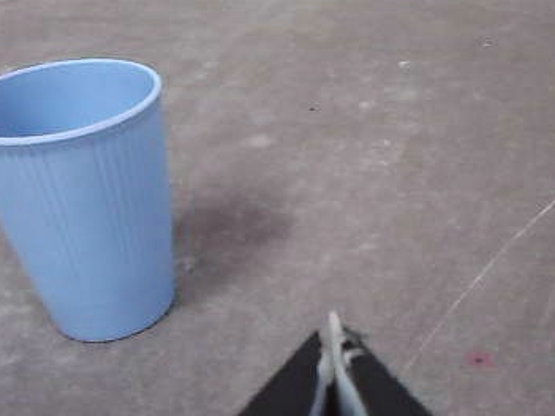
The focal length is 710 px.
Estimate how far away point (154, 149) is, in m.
0.285
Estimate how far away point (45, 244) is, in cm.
26.4
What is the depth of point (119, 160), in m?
0.267
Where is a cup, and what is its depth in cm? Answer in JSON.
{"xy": [62, 143], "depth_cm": 24.4}
